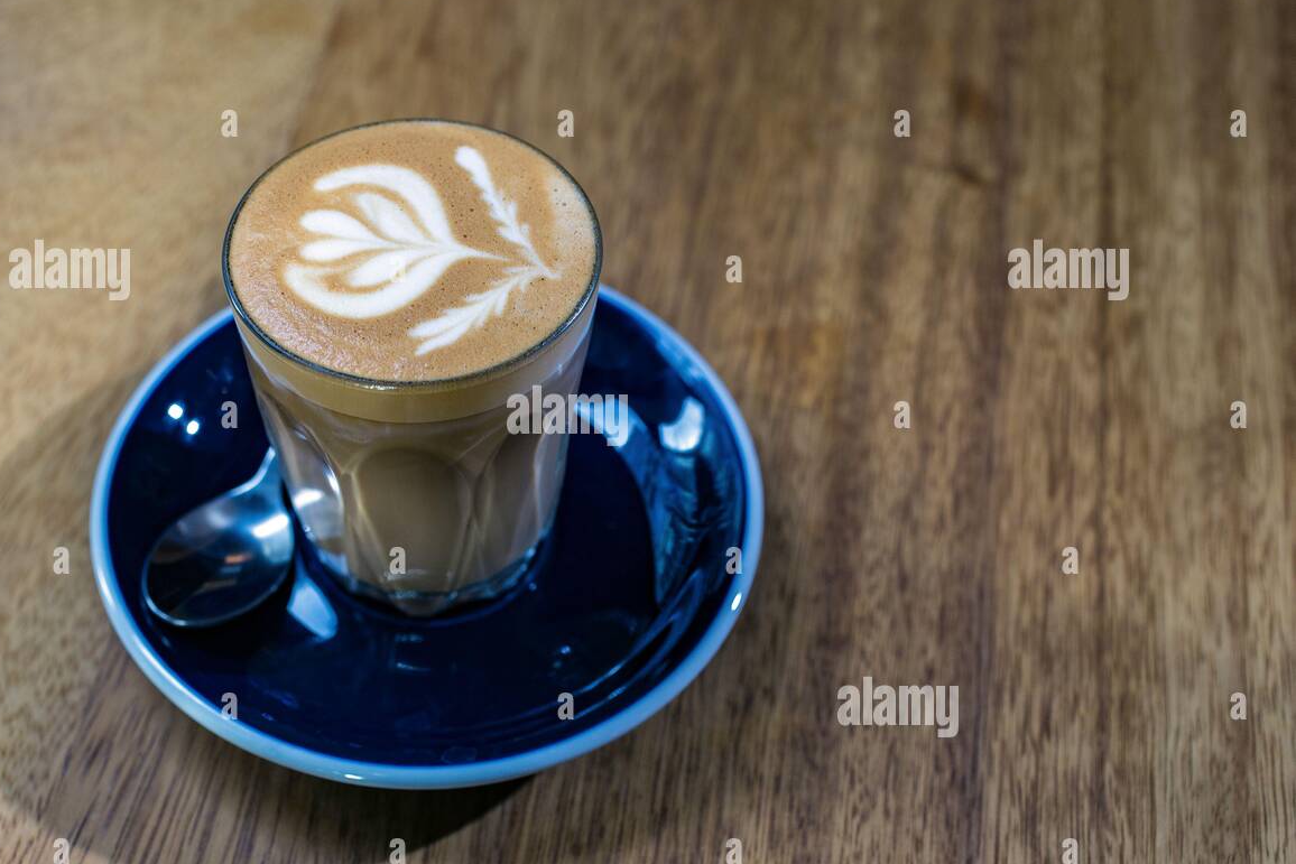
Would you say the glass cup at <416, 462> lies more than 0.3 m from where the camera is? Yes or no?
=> yes
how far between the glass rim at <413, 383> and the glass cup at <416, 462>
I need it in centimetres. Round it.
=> 3
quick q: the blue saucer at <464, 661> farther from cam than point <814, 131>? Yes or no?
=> no
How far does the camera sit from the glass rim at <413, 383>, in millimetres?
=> 407
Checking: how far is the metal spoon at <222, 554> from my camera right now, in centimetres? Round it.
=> 46
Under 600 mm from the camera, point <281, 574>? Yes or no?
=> yes
